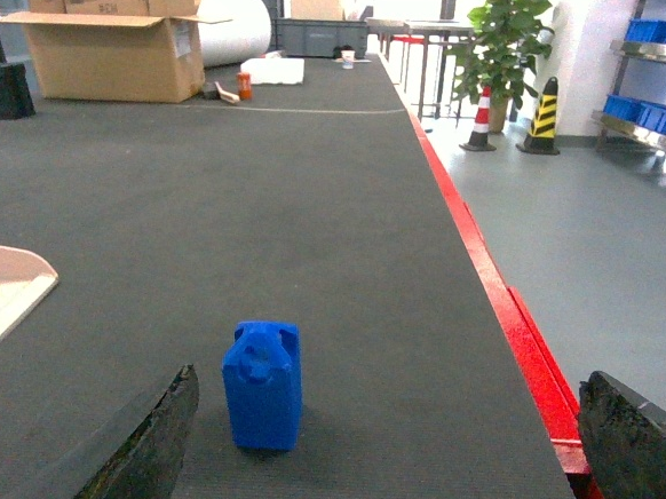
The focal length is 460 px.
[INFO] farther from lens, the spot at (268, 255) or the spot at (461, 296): spot at (268, 255)
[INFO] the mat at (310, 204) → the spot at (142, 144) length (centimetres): 52.4
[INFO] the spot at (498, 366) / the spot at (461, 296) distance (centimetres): 12.0
